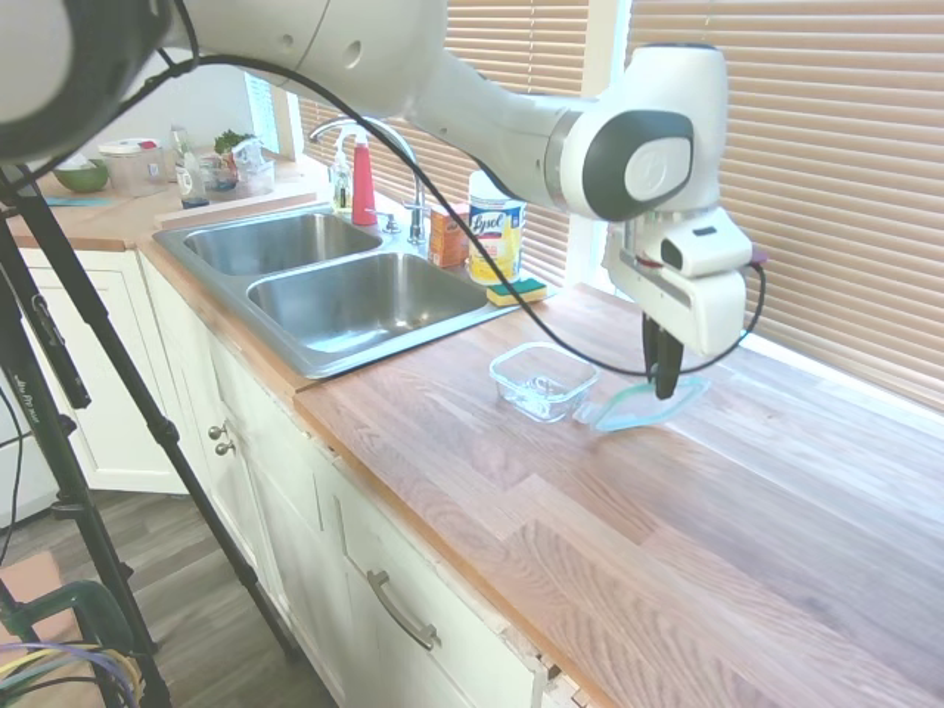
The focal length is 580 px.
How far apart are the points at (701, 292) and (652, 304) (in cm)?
10.0
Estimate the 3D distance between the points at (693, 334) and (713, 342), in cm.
2.3
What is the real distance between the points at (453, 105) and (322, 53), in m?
0.181
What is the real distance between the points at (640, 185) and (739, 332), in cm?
16.6
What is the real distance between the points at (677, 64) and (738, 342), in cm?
23.6
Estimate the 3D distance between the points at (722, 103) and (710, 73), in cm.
2.8
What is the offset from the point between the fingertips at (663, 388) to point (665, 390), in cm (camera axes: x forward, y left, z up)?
-1.0, 0.0, -0.1
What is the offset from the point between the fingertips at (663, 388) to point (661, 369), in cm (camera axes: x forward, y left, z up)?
-3.2, 1.2, 2.2
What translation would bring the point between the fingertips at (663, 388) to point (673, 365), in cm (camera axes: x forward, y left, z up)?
-3.3, 0.0, 2.7
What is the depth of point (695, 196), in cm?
50.4
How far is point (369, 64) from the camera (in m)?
0.314
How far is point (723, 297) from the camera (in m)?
0.496
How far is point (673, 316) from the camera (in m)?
0.558
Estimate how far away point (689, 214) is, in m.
0.509
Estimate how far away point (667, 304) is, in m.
0.564
